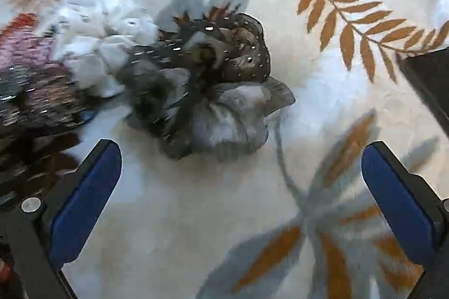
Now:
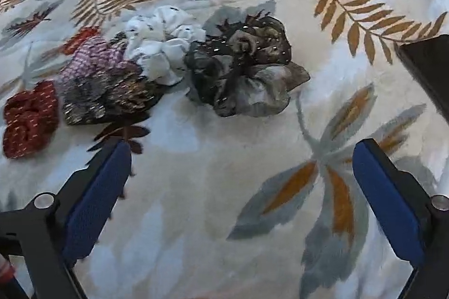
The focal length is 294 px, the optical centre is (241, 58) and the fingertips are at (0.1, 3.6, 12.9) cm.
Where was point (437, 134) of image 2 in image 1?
out of view
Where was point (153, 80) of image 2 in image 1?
[85, 88]
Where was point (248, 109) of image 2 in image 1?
[209, 150]
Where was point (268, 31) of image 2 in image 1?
[240, 34]
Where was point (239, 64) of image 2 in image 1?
[197, 85]
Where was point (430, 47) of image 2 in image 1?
[440, 63]
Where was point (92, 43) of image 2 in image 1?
[19, 38]
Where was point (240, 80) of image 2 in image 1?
[199, 106]
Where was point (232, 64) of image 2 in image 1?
[187, 84]
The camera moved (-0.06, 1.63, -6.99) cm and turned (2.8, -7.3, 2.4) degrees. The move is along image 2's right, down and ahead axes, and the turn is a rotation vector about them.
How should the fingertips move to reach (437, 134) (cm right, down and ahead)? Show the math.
Match in image 1: out of view, so can't triangulate
Estimated depth ≈ 18.3 cm
Right of the camera ≈ 15.0 cm
Down from the camera ≈ 5.9 cm
Offset = (right, down, depth) − fingertips = (15.0, 5.9, 18.3) − (0.1, 3.6, 12.9) = (14.9, 2.3, 5.4) cm
Between the fingers? no
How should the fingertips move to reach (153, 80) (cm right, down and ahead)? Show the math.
Match in image 1: (85, 88)
Lens distortion: too large to triangulate
Estimated depth ≈ 26.0 cm
Right of the camera ≈ -8.0 cm
Down from the camera ≈ 2.0 cm
Offset = (right, down, depth) − fingertips = (-8.0, 2.0, 26.0) − (0.1, 3.6, 12.9) = (-8.1, -1.6, 13.1) cm
Between the fingers? no
